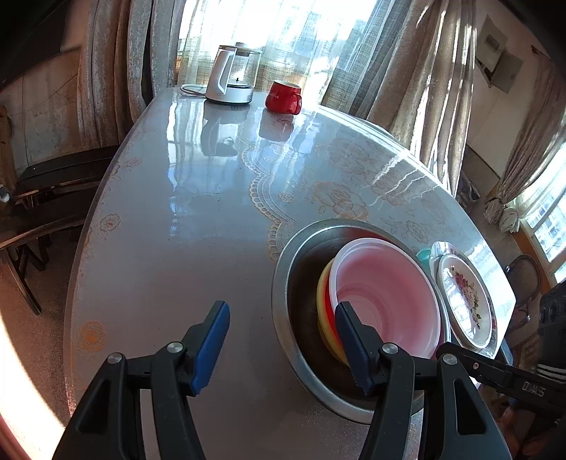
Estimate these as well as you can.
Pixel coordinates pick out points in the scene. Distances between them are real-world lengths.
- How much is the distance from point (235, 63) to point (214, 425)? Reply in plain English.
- I'd say 1113 millimeters.
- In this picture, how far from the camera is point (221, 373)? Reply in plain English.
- About 133 millimeters from the camera.
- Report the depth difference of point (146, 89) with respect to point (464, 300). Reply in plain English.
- 327 millimeters behind.
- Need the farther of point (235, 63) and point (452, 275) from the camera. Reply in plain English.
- That's point (235, 63).
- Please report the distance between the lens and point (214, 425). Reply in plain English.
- Close to 106 millimeters.
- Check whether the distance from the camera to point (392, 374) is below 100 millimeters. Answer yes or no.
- yes
